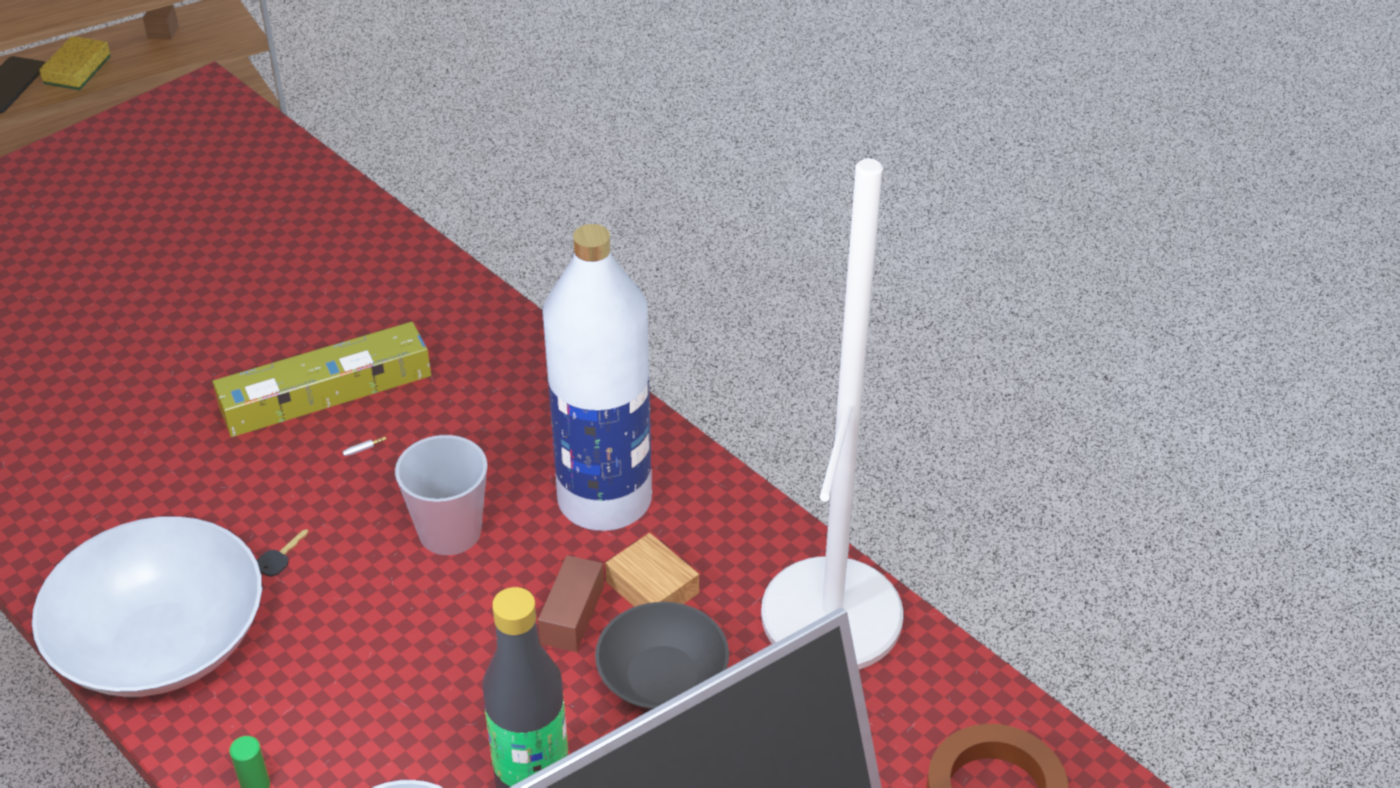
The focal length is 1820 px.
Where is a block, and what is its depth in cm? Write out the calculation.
Pixel: (651, 574)
Opposite edges: (622, 551), (681, 603)
Apparent span = √((681 - 622)² + (603 - 551)²) = 79 px
True span ≈ 7.1 cm
Depth = focal length × true span / apparent span = 1820 × 7.1 / 79 = 163.6 cm
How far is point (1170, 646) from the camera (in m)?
2.43
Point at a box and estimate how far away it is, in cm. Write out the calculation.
Pixel: (321, 378)
Opposite edges: (220, 409), (425, 346)
Apparent span = √((425 - 220)² + (409 - 346)²) = 214 px
True span ≈ 20.4 cm
Depth = focal length × true span / apparent span = 1820 × 20.4 / 214 = 173.5 cm
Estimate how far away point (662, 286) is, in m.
2.96
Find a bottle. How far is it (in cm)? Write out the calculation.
Pixel: (599, 387)
Opposite edges: (548, 378), (648, 375)
Apparent span = √((648 - 548)² + (378 - 375)²) = 100 px
True span ≈ 8.5 cm
Depth = focal length × true span / apparent span = 1820 × 8.5 / 100 = 154.7 cm
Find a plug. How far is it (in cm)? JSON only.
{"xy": [362, 446], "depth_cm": 173.2}
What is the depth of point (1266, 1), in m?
3.58
